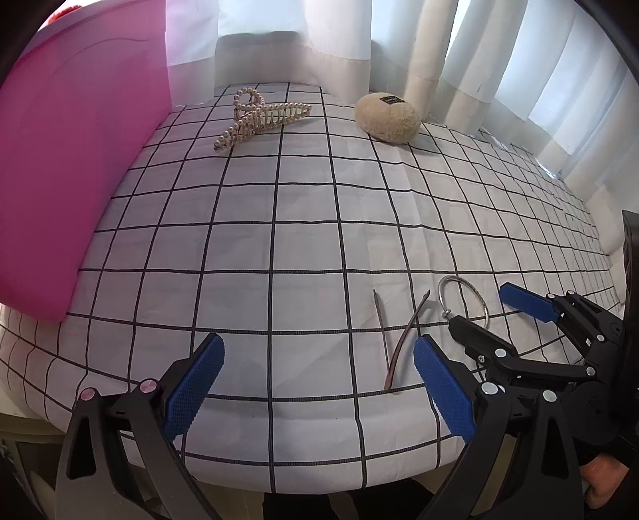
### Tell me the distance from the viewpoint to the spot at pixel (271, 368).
Around 12.7 cm.

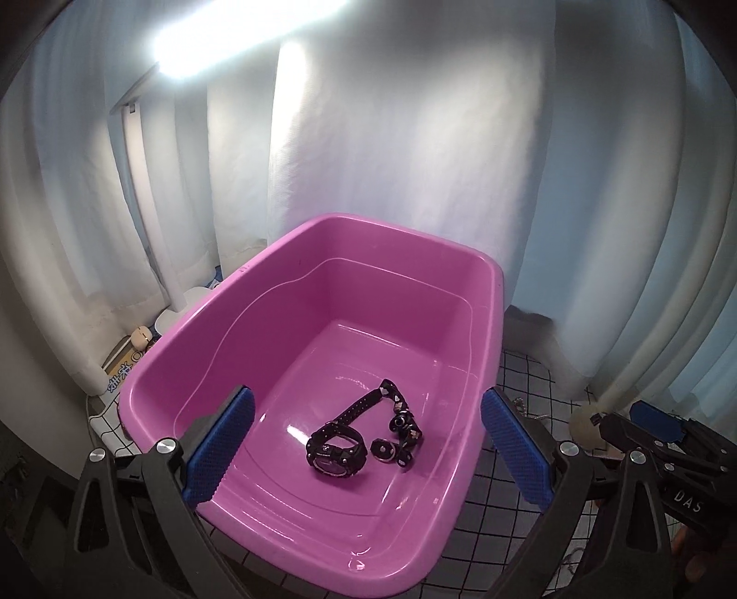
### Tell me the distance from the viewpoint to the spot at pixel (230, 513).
Around 11.0 cm.

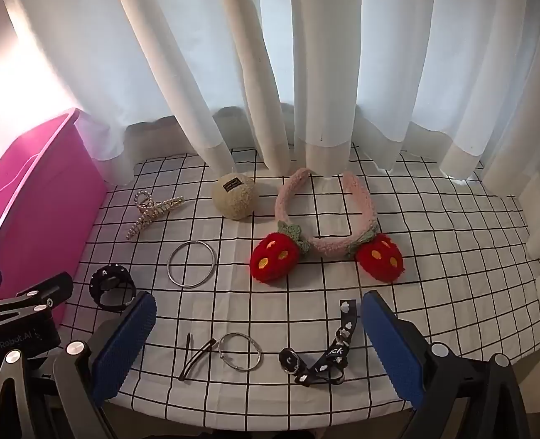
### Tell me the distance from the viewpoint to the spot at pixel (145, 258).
Around 34.9 cm.

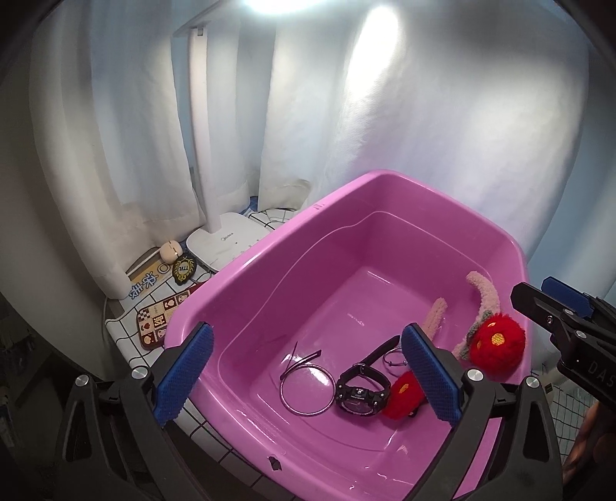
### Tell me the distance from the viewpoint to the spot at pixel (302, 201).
Around 51.1 cm.

